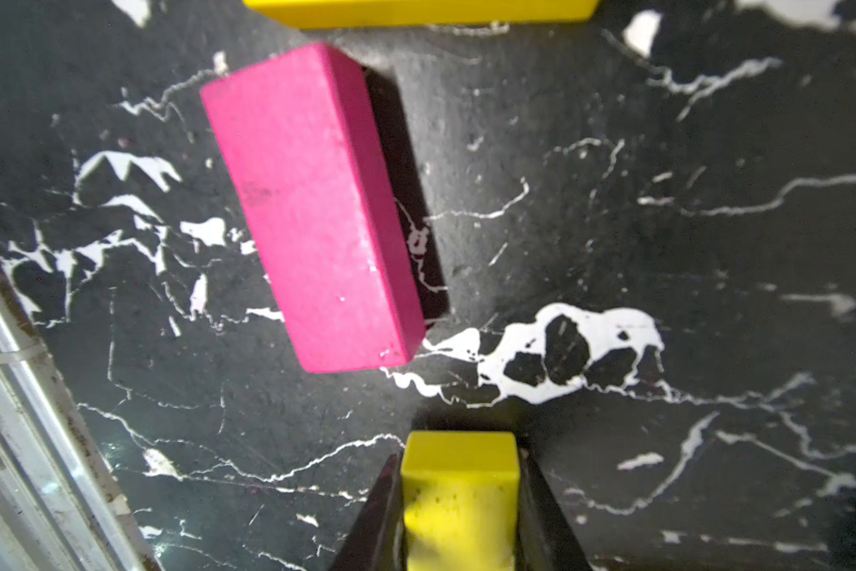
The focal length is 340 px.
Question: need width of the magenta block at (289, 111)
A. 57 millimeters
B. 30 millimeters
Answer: B. 30 millimeters

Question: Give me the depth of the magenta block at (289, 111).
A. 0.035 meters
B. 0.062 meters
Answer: B. 0.062 meters

